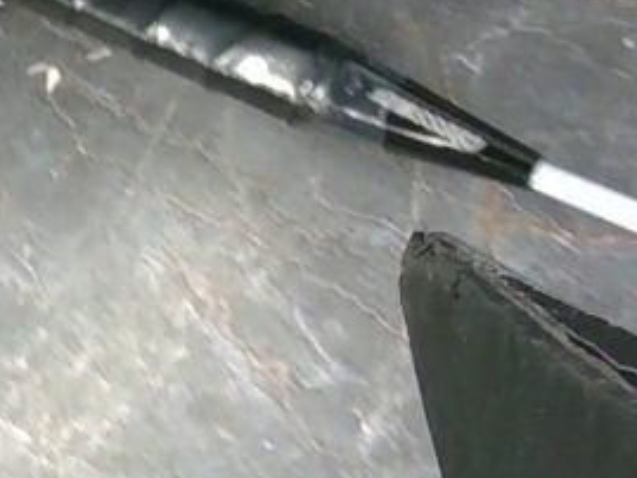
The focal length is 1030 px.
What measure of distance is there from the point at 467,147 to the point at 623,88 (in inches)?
2.32

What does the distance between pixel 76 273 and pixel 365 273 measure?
0.282ft

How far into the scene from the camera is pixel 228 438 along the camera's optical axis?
11.26 inches

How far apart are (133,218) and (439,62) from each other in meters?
0.098

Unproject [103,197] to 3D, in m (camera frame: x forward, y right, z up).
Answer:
(0.306, -0.066, 0.012)

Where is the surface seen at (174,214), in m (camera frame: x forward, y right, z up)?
(0.300, -0.043, 0.007)

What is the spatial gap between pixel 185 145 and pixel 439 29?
79 mm

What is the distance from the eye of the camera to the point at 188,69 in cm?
26.4

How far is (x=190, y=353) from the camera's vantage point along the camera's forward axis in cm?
29.2

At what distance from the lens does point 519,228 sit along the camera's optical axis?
0.280 meters

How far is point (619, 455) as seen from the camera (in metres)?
0.094

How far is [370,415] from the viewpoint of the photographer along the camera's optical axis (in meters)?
0.279

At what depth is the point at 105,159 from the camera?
308mm

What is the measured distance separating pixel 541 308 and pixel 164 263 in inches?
7.59

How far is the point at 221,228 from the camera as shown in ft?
0.972

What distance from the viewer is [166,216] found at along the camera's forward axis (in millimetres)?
300

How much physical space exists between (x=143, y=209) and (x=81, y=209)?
20 mm

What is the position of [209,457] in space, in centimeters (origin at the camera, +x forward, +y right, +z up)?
(28.6, -3.1, -5.9)
